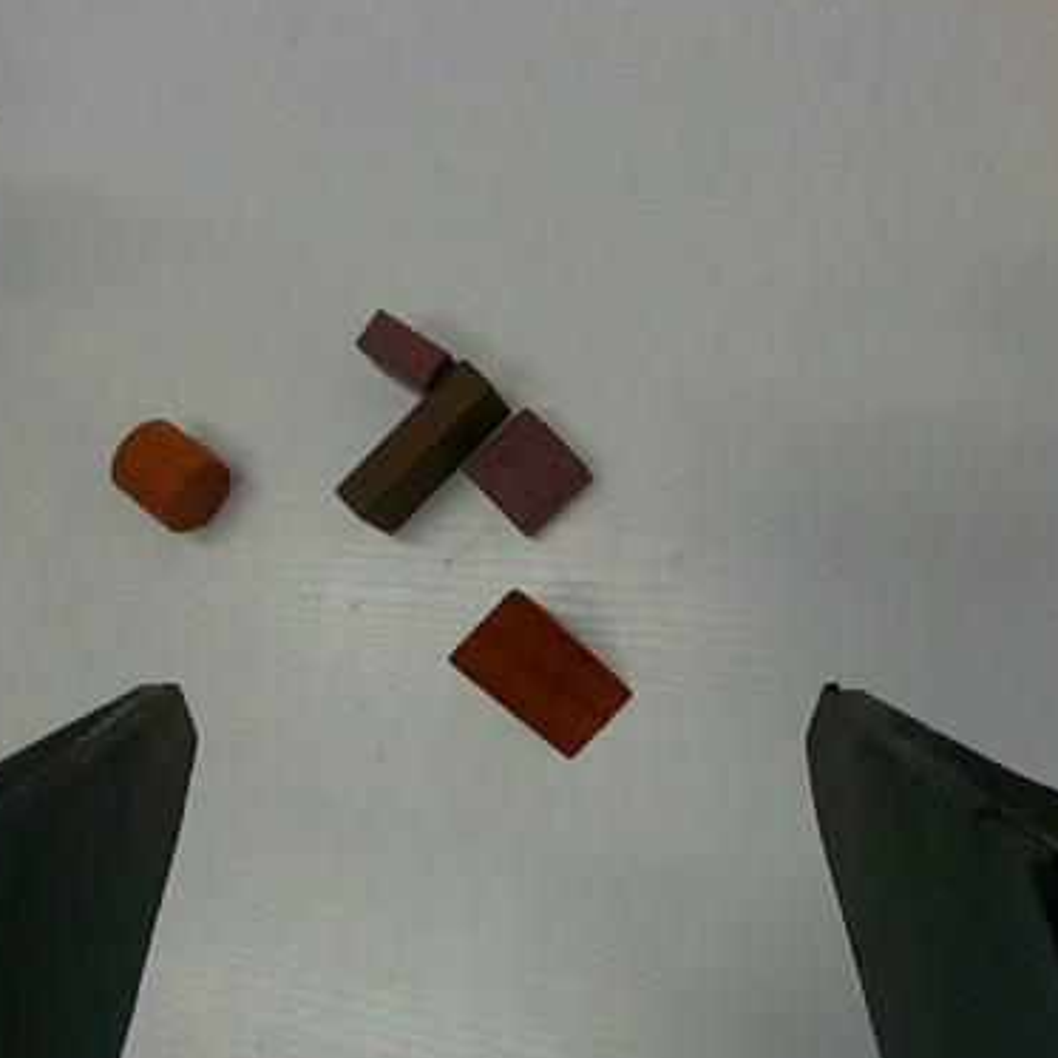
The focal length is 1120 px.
(1) For my lab report, what is the width of the orange-red cylinder at column 168, row 475?
Solution: That'd be about 3.9 cm.
(2) What depth does the camera see the dark bar at column 421, row 446 at?
Solution: Depth: 35.0 cm.
(3) I'm curious how wide the reddish wedge at column 537, row 676 is.
Solution: Roughly 3.0 cm.
(4) Give the 3D distance separating the orange-red cylinder at column 168, row 475 and the reddish wedge at column 537, row 676.
Solution: Approximately 14.0 cm.
(5) The reddish wedge at column 537, row 676 is how far from the camera?
Solution: Maybe 33.6 cm.
